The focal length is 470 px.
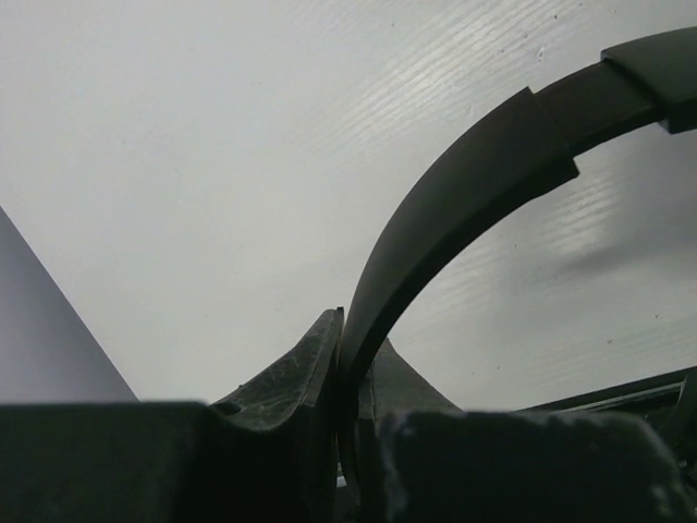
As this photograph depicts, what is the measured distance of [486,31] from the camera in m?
0.240

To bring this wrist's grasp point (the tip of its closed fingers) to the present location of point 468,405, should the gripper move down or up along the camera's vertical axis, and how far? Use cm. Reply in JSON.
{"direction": "down", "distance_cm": 8.4}

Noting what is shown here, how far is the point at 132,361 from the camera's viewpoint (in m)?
0.458

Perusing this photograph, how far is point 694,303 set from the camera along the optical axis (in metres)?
0.248

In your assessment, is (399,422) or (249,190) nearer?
(399,422)

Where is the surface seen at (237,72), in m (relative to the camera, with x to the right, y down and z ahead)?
(-0.070, -0.120, 0.304)

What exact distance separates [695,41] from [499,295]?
0.232 m

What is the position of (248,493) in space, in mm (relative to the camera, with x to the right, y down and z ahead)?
(-10, 22, 46)

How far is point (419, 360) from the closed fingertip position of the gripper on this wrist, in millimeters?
195

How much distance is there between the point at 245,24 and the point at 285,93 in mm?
46

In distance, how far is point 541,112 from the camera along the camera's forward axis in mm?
71

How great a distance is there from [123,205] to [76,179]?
4.9 cm

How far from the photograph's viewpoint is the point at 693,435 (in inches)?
5.45

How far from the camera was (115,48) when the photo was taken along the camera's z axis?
334 millimetres

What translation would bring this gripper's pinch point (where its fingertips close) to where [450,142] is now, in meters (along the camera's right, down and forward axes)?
(0.056, -0.086, 0.118)

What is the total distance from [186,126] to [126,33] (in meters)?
0.071

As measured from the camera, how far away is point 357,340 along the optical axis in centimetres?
9.0

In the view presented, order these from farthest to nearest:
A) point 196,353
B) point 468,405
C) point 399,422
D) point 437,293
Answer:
point 196,353
point 468,405
point 437,293
point 399,422

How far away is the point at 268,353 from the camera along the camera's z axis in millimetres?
385

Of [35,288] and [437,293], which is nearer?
[437,293]

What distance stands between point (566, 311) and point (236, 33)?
26.3cm

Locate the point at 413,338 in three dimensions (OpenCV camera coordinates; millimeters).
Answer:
(45, 53, 326)

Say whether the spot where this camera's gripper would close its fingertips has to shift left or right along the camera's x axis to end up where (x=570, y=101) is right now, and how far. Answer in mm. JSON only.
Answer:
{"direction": "right", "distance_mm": 31}

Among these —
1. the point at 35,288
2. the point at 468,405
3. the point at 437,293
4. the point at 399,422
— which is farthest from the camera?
the point at 35,288

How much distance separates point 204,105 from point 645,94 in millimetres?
305

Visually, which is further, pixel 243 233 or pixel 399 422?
pixel 243 233

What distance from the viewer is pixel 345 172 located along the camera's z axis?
0.301 m
